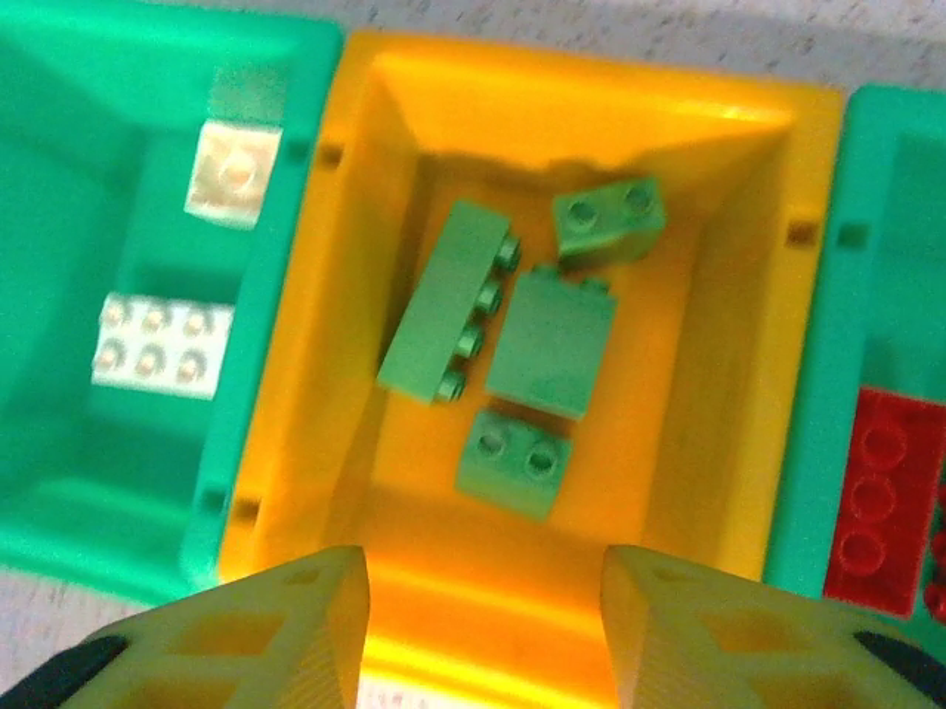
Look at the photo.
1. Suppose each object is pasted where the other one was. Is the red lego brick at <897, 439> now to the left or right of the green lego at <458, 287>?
left
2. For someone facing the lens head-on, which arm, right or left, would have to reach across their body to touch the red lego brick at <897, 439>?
right
